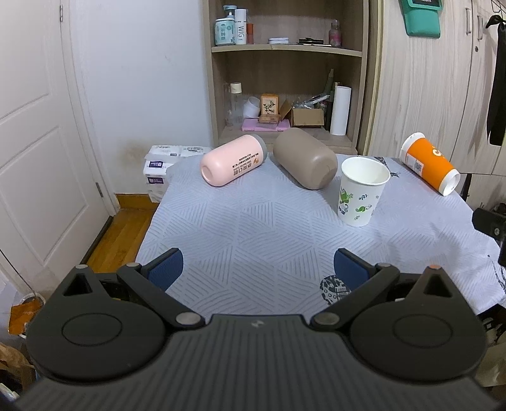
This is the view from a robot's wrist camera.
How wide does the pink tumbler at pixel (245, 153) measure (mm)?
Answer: About 58 mm across.
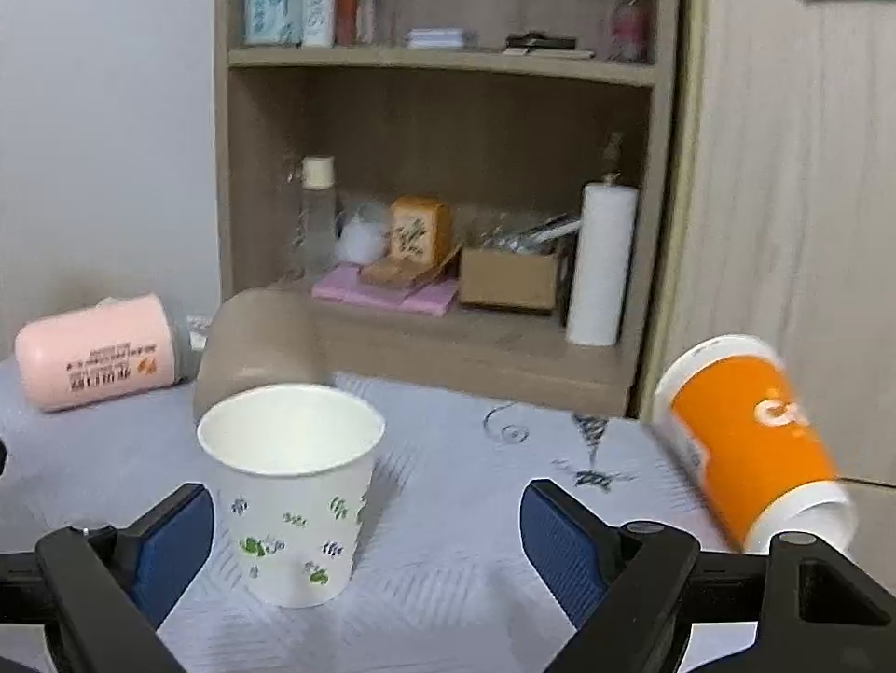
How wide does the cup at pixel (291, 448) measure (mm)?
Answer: About 59 mm across.
